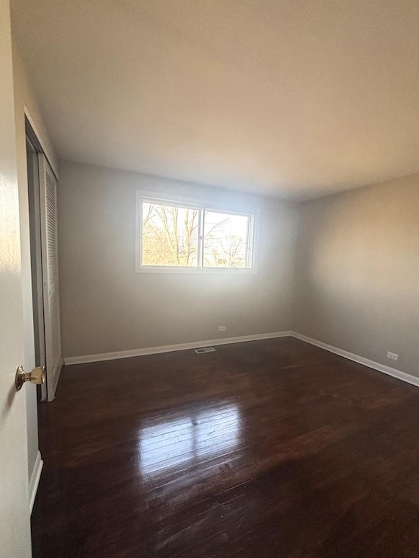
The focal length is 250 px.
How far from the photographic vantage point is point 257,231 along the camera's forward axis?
4.46 meters

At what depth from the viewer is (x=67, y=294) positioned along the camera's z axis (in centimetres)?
323

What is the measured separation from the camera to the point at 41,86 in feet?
5.91

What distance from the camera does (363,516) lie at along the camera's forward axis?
136 centimetres

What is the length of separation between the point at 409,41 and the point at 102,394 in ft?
11.3

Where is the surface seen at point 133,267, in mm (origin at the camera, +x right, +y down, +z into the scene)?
(-1049, -150, 3548)

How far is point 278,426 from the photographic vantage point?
212 cm

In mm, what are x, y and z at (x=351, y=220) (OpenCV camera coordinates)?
(2145, -881, 3798)

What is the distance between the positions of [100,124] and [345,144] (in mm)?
2269

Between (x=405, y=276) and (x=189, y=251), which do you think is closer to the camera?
(x=405, y=276)

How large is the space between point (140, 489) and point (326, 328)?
3.60 metres

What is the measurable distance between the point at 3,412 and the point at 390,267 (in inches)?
156

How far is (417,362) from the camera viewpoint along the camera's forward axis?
9.77ft

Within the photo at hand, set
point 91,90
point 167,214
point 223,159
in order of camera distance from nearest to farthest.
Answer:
point 91,90
point 223,159
point 167,214

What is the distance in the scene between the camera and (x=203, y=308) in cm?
406

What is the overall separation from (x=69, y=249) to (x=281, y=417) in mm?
3037

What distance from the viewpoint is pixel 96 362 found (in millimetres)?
3344

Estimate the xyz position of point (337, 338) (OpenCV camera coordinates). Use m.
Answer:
(2.04, 0.95, 3.98)

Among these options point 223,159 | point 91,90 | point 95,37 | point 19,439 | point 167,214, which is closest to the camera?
point 19,439

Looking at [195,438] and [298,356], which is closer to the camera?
[195,438]

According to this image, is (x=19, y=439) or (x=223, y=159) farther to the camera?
(x=223, y=159)

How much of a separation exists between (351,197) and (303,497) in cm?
377

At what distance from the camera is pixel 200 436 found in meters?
1.98
